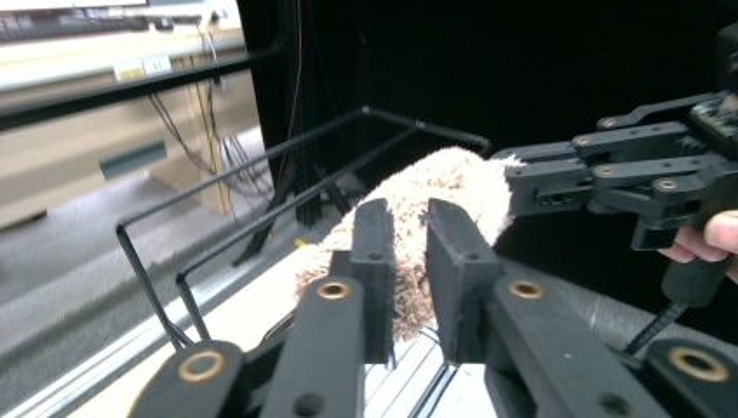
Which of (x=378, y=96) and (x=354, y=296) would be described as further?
(x=378, y=96)

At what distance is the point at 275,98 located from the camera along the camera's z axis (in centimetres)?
129.8

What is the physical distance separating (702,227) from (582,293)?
1273mm

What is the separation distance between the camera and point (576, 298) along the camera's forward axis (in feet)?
4.081

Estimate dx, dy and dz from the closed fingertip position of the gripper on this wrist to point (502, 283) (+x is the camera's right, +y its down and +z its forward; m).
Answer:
(0.016, 0.007, -0.041)

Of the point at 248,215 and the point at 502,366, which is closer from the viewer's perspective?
the point at 502,366

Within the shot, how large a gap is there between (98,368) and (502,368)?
133.3 centimetres

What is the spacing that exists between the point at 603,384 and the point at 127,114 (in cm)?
143.5

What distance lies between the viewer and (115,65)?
3.598 feet

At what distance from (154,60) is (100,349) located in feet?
2.924

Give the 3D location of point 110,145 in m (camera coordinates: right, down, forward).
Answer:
(-0.821, -0.203, 1.188)

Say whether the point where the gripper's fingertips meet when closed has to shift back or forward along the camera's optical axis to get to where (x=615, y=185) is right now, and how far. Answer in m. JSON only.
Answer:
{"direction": "forward", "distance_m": 0.049}

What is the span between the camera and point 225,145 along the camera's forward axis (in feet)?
5.099

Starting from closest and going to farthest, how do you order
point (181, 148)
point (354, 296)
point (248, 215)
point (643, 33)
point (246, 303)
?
1. point (354, 296)
2. point (246, 303)
3. point (643, 33)
4. point (181, 148)
5. point (248, 215)

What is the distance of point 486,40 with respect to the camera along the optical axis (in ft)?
3.379

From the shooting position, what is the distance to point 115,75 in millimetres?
1108

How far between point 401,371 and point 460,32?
3.165 ft

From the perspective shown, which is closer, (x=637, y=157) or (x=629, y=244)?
(x=637, y=157)

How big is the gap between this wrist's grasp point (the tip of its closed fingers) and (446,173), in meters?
0.067

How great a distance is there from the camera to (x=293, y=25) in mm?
1145

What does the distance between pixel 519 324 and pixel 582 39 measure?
1060mm

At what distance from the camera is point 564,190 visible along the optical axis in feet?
0.559

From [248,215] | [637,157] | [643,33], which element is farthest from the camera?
[248,215]

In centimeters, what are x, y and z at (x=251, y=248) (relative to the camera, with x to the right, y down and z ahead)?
(-44.6, 14.6, 142.6)

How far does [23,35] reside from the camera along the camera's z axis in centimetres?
106.3

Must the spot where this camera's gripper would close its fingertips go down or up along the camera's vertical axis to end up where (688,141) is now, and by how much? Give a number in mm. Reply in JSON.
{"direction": "up", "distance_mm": 39}

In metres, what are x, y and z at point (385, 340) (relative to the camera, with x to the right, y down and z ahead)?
(0.003, 0.028, 0.080)
